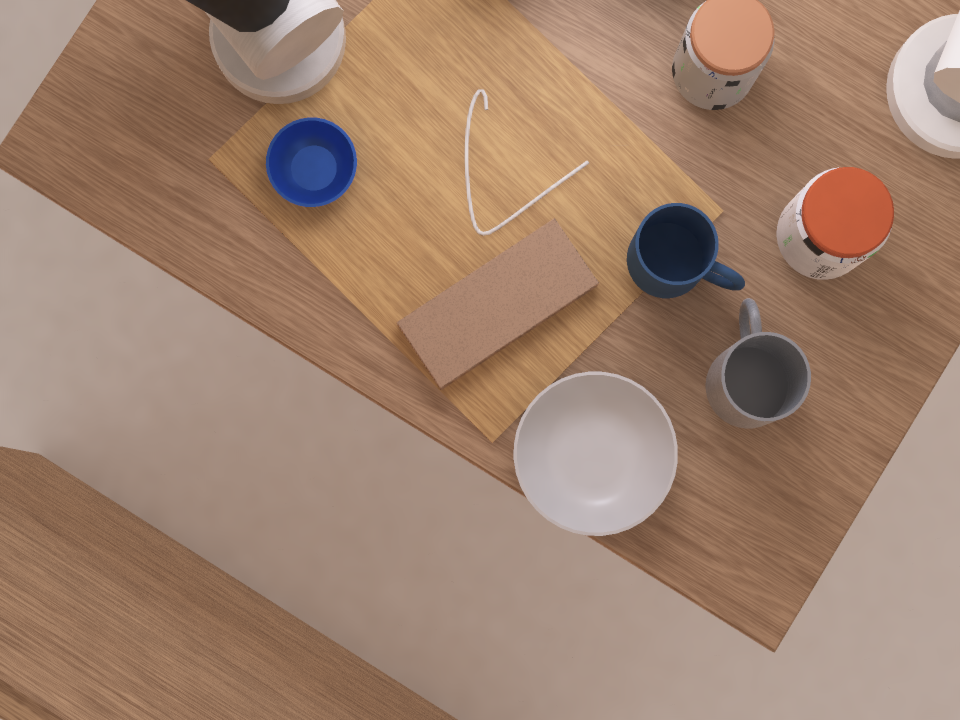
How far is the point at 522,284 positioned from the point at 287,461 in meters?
0.97

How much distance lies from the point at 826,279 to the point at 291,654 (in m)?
0.80

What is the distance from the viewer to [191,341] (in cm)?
255.3

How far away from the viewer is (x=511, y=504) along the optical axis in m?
2.53

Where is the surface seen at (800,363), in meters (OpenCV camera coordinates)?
(0.288, 0.003, 1.581)

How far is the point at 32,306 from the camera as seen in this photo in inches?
100.68

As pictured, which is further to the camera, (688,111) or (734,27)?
(688,111)

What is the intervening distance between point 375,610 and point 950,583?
826 mm

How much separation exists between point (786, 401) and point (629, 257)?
0.20 metres

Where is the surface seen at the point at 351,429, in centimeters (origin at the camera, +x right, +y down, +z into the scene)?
(-18.6, 10.1, 254.2)

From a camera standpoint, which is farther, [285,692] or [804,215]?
[285,692]

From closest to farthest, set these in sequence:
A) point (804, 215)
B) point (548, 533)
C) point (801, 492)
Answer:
point (804, 215), point (801, 492), point (548, 533)

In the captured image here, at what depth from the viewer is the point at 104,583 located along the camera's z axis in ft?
5.66

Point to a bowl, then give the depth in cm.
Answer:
(595,453), 165.4 cm

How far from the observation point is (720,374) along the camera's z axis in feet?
5.14

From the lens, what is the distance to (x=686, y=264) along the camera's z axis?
1.67 m

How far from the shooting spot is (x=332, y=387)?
254.8 cm

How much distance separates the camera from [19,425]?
2.54 metres
